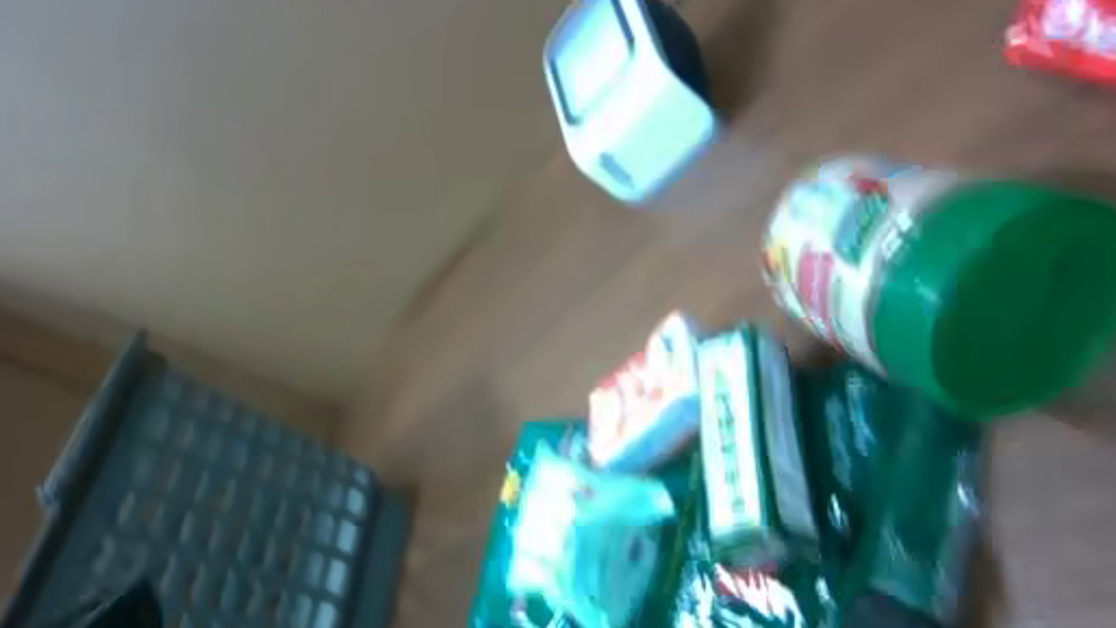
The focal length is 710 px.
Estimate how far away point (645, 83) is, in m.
0.433
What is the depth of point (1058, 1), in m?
0.245
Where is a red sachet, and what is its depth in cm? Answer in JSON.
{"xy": [1104, 24], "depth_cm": 22.9}
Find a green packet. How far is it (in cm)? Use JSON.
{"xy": [576, 539], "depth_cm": 33.1}
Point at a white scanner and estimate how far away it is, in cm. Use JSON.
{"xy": [626, 79], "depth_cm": 44.5}
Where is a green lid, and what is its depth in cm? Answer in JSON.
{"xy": [952, 264], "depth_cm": 18.5}
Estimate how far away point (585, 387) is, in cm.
47.1
